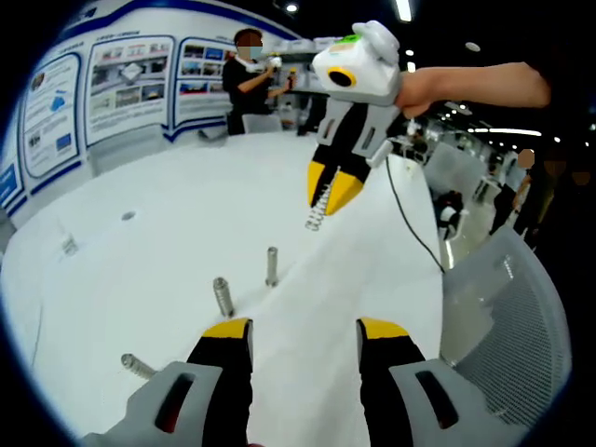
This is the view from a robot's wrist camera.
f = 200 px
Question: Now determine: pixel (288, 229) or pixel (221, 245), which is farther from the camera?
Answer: Pixel (288, 229) is further.

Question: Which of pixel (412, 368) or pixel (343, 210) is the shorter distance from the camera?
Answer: Pixel (412, 368), I think.

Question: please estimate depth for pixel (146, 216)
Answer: Approximately 32.1 centimeters.

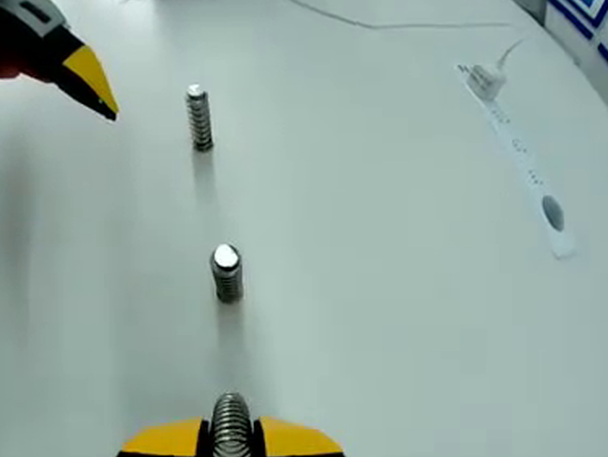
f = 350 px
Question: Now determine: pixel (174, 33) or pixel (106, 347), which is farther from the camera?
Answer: Pixel (174, 33) is further.

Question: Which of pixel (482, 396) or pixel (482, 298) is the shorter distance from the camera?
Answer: Pixel (482, 396), I think.

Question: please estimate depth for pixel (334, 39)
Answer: Approximately 35.6 centimeters.

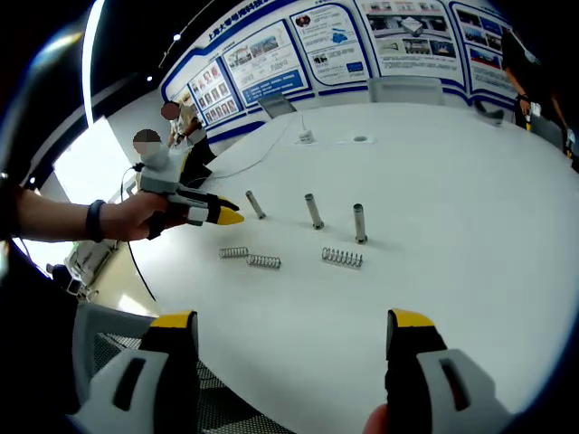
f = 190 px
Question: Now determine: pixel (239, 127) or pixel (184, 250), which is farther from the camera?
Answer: Pixel (239, 127) is further.

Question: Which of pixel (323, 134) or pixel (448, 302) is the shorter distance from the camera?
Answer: Pixel (448, 302), I think.

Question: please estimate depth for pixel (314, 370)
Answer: Approximately 14.4 centimeters.

